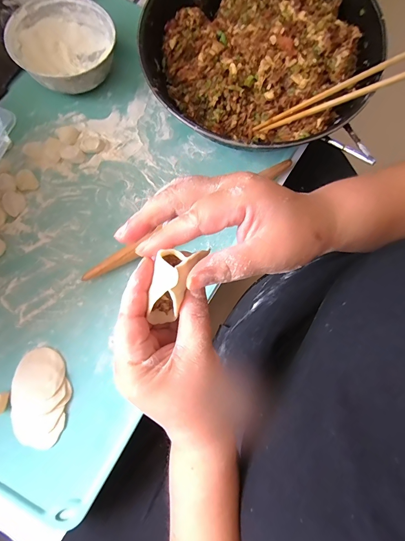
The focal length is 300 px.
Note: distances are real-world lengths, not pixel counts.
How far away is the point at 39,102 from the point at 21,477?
511 mm

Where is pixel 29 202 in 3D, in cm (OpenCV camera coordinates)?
(-24.1, -9.4, 44.0)

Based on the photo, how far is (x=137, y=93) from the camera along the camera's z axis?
48.5 centimetres

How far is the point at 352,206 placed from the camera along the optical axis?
21.4cm

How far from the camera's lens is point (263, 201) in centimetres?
18.2

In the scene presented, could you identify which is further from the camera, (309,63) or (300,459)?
(309,63)

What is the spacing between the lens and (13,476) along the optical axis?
0.35 metres

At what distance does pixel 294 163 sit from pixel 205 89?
162mm

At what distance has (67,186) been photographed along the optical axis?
447 mm

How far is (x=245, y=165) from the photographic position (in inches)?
18.57

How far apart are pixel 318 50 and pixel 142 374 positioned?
450 mm

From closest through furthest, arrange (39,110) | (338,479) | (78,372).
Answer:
(338,479)
(78,372)
(39,110)

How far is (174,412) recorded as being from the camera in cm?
17.7

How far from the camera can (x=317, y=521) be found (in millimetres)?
146

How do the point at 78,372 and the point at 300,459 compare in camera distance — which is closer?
the point at 300,459

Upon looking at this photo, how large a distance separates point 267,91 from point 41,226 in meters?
0.35

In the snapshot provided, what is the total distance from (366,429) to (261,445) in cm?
6.8

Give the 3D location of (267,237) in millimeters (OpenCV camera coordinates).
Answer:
(40, -20, 187)

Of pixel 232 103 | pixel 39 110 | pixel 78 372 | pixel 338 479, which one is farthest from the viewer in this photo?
pixel 39 110

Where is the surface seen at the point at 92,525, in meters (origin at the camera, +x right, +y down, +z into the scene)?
(-0.146, 0.339, 0.393)

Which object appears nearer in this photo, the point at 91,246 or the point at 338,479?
the point at 338,479

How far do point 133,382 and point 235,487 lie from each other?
10.1 cm

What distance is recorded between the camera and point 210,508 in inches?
7.33
